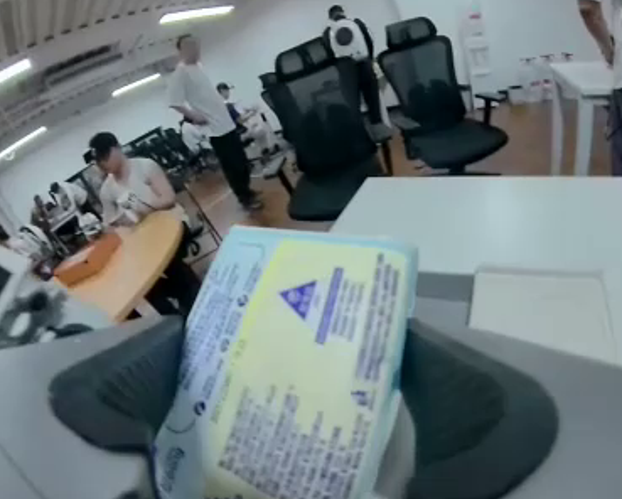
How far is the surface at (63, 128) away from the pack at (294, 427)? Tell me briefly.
Roughly 258.1 inches.
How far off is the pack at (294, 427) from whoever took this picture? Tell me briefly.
It's roughly 2.7 inches from the lens.
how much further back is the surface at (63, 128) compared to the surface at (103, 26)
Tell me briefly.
52.7 inches behind.
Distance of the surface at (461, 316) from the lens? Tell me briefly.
Roughly 11.8 inches.
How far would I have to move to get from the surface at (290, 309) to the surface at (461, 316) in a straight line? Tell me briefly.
11.8 inches or so.
